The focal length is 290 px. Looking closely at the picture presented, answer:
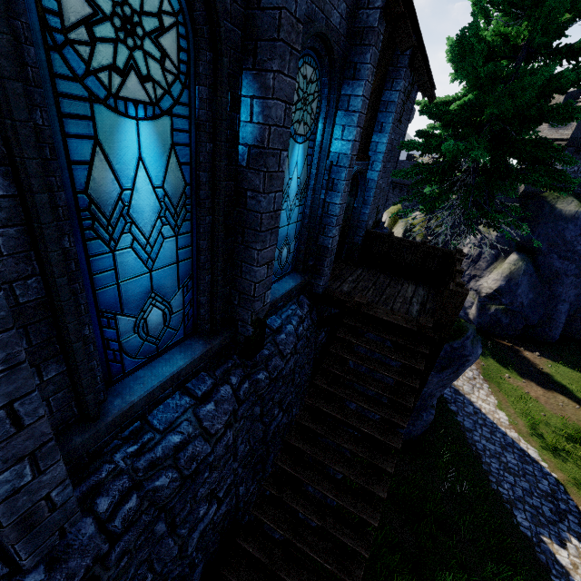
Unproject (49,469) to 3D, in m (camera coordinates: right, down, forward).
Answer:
(-1.79, 1.33, 2.16)

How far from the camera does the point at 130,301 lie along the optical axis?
2906 mm

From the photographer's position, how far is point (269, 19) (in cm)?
283

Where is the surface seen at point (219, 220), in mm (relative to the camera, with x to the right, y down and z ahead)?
(-838, -827, 3416)

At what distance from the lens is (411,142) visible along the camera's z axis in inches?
379

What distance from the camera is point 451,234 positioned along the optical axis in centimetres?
1041

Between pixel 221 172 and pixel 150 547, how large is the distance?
175 inches

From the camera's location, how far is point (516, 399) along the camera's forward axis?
16.6 meters

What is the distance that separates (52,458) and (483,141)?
1165 centimetres

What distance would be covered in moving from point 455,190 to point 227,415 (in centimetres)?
1053

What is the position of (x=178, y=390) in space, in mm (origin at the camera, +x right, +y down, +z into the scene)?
(-1537, 1375, 3982)

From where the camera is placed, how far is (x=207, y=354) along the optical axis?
4.02 m

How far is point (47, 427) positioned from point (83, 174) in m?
1.83

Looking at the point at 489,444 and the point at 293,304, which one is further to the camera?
the point at 489,444

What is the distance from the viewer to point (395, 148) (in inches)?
443

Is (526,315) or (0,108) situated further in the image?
(526,315)

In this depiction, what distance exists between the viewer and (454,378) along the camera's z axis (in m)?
10.9

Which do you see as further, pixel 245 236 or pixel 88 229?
pixel 245 236

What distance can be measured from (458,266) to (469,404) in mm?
12327

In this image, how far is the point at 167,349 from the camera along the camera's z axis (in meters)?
3.62

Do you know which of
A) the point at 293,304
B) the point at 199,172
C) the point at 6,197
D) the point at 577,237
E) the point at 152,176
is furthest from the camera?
the point at 577,237

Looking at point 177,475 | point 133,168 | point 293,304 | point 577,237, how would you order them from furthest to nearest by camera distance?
point 577,237, point 293,304, point 177,475, point 133,168

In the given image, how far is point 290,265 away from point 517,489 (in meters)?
13.9
